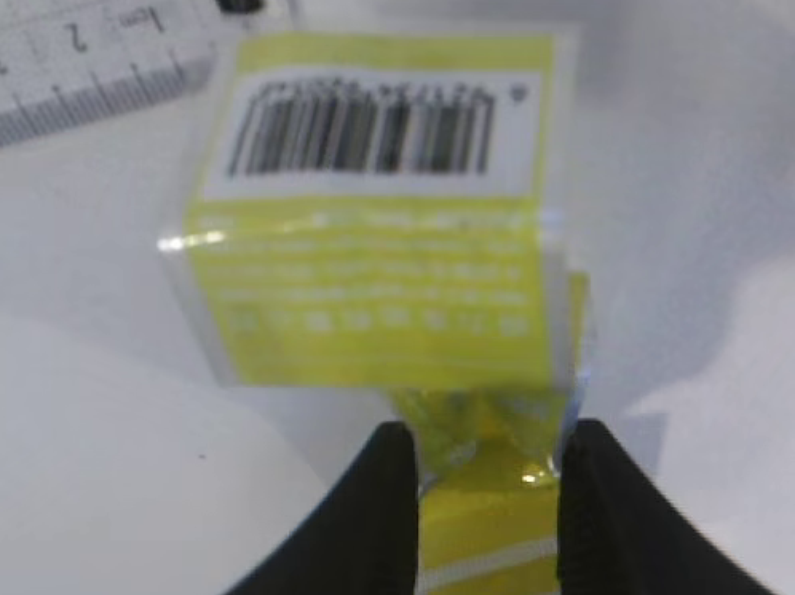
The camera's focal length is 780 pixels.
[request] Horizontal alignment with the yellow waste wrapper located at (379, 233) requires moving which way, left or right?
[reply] left
